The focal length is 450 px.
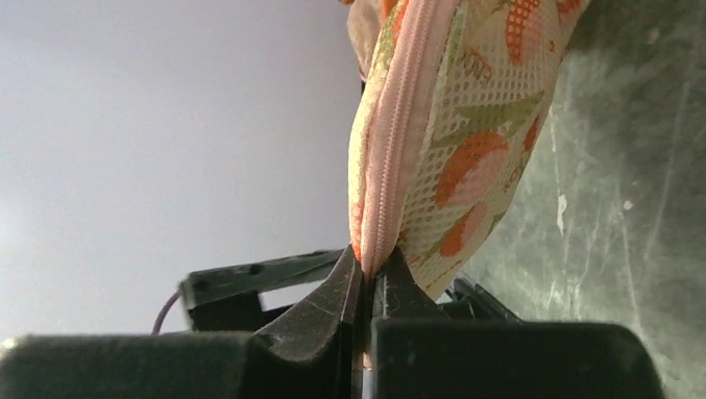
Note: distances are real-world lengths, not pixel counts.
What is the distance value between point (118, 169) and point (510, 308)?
72.1 centimetres

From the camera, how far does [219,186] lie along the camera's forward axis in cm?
85.5

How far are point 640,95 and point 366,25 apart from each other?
0.356 meters

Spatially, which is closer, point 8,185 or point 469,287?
point 469,287

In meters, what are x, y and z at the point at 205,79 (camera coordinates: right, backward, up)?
(-0.262, -0.838, 0.216)

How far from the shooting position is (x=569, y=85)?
0.296 m

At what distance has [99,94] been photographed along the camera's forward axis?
2.749 feet

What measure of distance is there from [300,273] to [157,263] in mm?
662

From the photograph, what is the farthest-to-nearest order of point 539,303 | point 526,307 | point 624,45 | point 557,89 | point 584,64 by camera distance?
point 526,307
point 539,303
point 557,89
point 584,64
point 624,45

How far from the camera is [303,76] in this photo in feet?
2.756

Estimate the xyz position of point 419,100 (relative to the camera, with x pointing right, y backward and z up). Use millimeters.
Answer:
(18, -117, 26)

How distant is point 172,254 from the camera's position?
2.843 feet

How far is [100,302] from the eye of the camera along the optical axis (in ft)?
2.875

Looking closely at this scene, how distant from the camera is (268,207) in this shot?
85.9 cm

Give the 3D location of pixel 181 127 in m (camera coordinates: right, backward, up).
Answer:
(-0.306, -0.845, 0.130)

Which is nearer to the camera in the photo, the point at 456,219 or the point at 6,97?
the point at 456,219

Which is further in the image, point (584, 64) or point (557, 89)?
point (557, 89)

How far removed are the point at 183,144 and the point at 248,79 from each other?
0.167 m

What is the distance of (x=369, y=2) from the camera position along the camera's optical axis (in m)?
0.510

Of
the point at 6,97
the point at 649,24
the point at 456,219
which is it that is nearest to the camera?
the point at 456,219

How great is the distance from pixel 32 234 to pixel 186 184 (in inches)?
11.25

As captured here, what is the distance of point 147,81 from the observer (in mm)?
836

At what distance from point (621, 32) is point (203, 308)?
0.292 metres
